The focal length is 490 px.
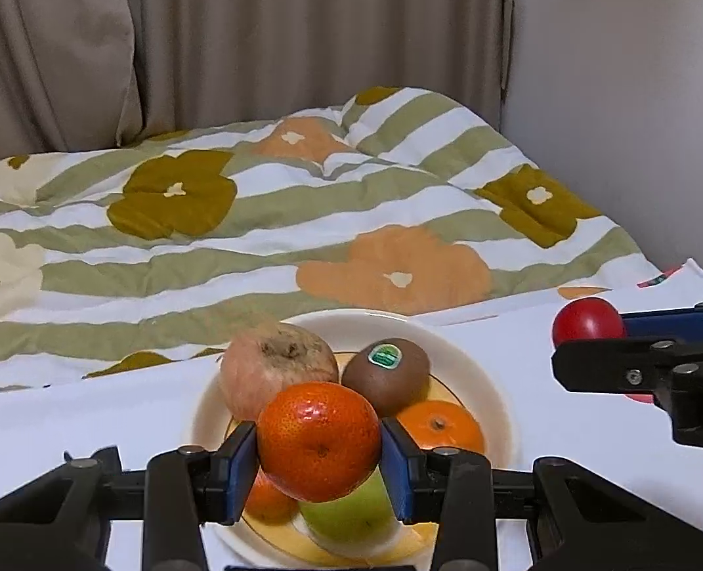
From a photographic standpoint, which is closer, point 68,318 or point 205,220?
point 68,318

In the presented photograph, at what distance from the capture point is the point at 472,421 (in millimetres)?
264

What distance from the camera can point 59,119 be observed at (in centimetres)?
101.5

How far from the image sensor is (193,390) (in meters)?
0.34

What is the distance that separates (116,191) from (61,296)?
32.5 centimetres

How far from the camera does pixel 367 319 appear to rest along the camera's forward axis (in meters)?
0.35

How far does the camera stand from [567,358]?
15.9 cm

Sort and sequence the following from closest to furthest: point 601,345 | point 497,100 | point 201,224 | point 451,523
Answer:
point 451,523, point 601,345, point 201,224, point 497,100

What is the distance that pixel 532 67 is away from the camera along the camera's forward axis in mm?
1217

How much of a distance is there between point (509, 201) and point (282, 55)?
71.3 cm

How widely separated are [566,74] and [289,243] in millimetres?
873

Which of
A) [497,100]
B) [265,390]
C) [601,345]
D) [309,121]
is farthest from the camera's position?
[497,100]

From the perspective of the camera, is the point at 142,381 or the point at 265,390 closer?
the point at 265,390

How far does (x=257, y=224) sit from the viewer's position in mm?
812

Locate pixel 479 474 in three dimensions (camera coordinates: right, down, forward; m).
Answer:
(0.027, 0.039, 0.094)

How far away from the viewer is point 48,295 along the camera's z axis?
670mm

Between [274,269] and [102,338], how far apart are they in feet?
0.91

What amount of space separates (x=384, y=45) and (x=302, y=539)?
1.30m

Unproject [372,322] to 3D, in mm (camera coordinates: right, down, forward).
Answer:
(15, 26, 349)

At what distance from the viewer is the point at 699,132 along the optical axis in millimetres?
758

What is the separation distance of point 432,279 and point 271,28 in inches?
33.32

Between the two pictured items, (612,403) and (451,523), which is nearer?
(451,523)

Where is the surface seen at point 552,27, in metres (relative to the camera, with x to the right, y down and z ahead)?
(0.534, -0.682, 1.084)
